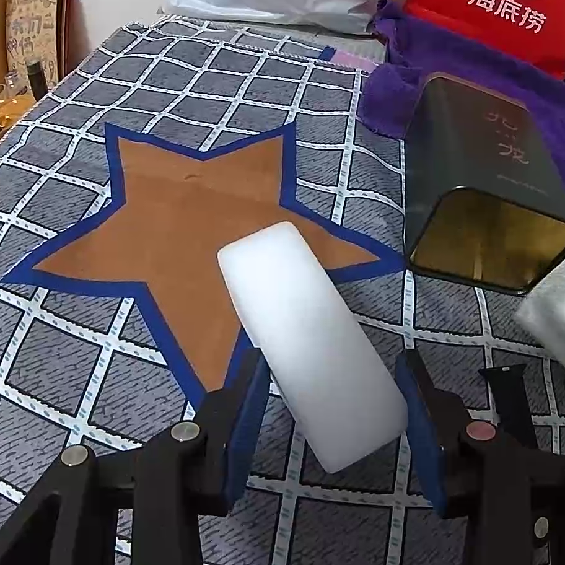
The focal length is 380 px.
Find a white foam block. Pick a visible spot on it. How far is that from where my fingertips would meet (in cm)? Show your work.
Where the fingertips would meet: at (330, 362), depth ≈ 13.1 cm
White foam block: at (310, 341), depth ≈ 10.7 cm
Forward = object depth - fingertip depth = 10.7 - 13.1 = -2.4 cm
Right of the fingertips ≈ -0.6 cm
Down from the fingertips ≈ -1.2 cm
Straight-line distance = √(forward² + right² + down²) = √((-2.4)² + (-0.6)² + (-1.2)²) = 2.7 cm
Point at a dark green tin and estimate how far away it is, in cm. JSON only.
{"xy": [487, 179], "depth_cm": 15.4}
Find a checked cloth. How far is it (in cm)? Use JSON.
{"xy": [28, 359], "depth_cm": 12.0}
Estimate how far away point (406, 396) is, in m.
0.10
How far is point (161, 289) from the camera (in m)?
0.16
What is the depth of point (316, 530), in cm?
11.5
